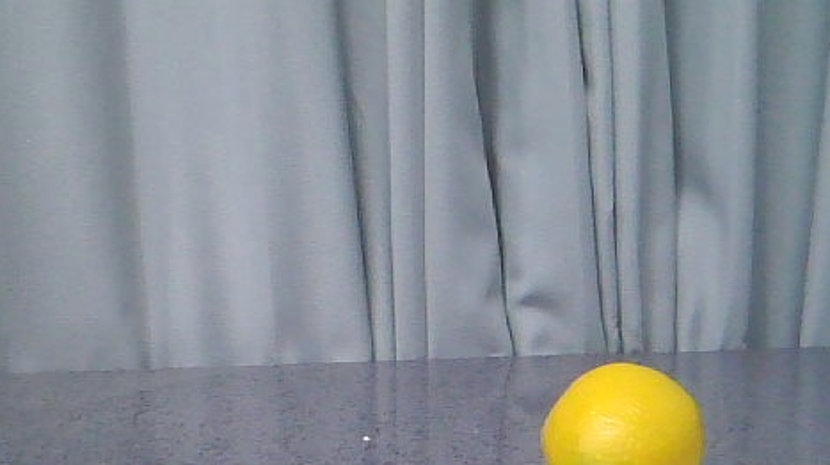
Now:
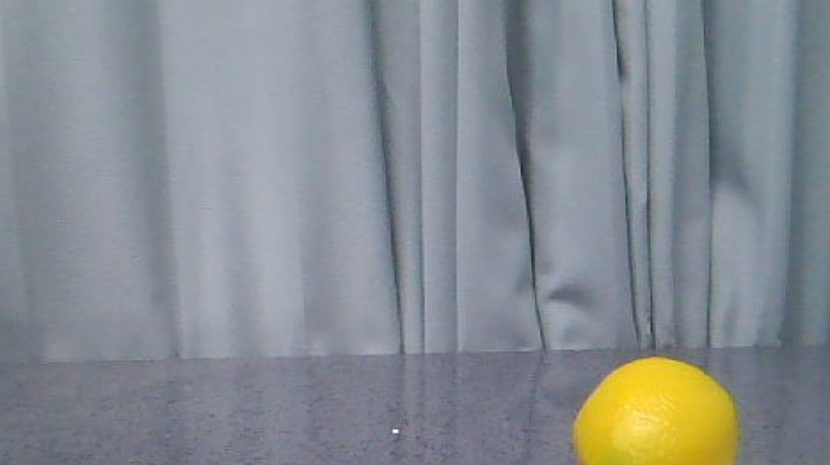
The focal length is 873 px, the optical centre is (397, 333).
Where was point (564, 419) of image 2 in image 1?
[533, 425]
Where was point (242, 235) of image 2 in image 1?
[211, 243]
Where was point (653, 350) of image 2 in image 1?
[621, 355]
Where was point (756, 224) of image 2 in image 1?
[720, 229]
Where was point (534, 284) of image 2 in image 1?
[503, 290]
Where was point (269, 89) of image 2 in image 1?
[237, 97]
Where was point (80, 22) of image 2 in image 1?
[45, 30]
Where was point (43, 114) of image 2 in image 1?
[8, 123]
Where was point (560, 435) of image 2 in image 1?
[530, 441]
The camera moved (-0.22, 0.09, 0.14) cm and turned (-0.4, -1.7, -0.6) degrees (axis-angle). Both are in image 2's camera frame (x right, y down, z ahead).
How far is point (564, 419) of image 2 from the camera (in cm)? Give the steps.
Match in image 1: (533, 425)
Lens distortion: small
With the camera's turn undone = (533, 425) rotated by (0.4, 1.7, 0.6) degrees = (559, 421)
Parallax in x = 559 - 564 = -5 px, too small to triangulate
Depth ≈ 58.6 cm
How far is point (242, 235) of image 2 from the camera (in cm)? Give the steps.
Match in image 1: (211, 243)
Lens distortion: small
With the camera's turn undone = (211, 243) rotated by (0.4, 1.7, 0.6) degrees = (239, 236)
Parallax in x = 239 - 242 = -3 px, too small to triangulate
Depth ≈ 76.2 cm
